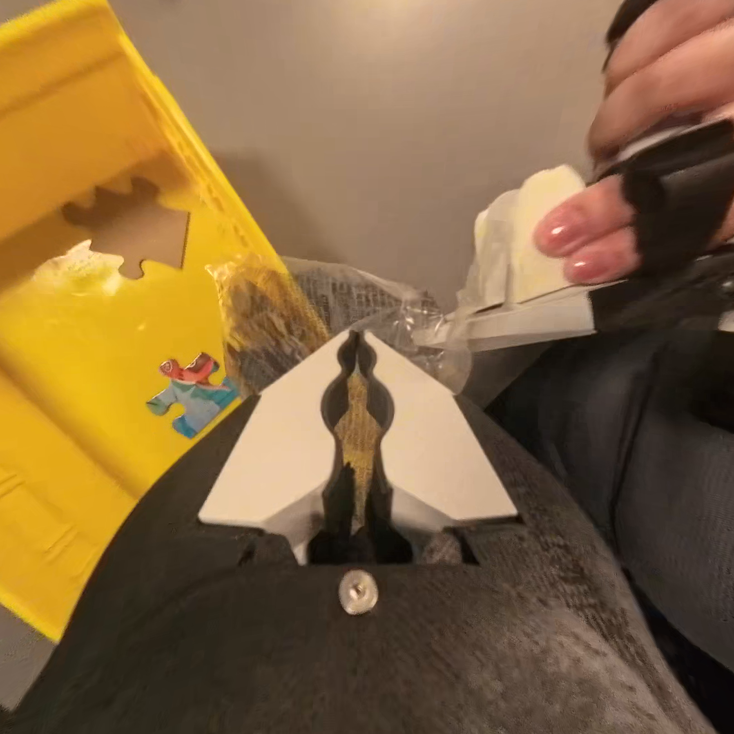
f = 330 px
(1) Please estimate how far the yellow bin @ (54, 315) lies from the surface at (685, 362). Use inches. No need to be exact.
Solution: 18 inches
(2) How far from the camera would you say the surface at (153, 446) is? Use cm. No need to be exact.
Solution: 26 centimeters
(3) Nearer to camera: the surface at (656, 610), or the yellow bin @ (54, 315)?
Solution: the yellow bin @ (54, 315)
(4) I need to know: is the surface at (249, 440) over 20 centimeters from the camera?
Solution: no
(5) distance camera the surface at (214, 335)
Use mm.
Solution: 258 millimeters
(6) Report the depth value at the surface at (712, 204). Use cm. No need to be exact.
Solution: 9 centimeters
